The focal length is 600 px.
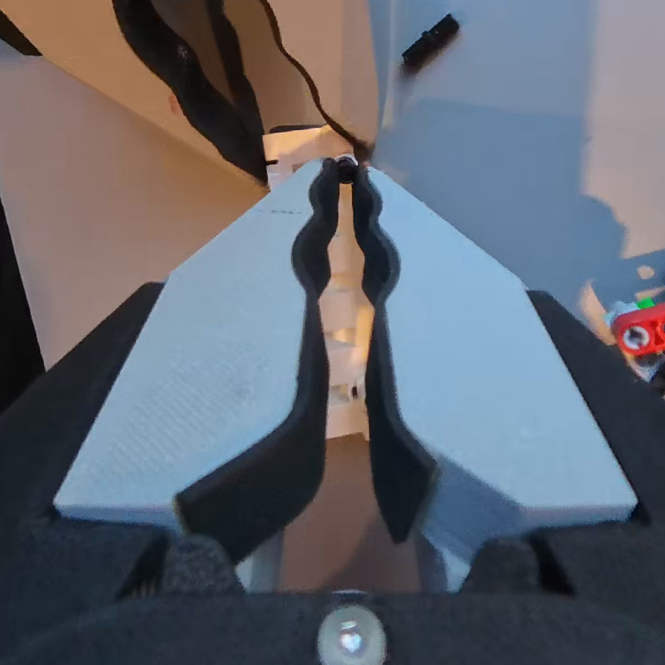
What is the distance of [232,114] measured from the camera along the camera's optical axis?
15.1cm

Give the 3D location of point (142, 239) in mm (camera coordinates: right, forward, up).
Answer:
(-60, 189, 31)

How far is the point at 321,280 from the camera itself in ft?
0.409

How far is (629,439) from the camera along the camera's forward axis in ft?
0.244

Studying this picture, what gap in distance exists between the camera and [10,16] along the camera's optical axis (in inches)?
4.49

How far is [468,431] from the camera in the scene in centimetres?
7.5

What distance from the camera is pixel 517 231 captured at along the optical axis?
15.5cm

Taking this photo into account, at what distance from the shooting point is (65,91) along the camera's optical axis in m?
0.181

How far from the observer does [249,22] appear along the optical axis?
0.518 feet

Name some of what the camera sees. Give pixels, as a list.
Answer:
- black pin (344, 165)

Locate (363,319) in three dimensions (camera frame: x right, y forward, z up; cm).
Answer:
(0.9, 17.2, 0.6)
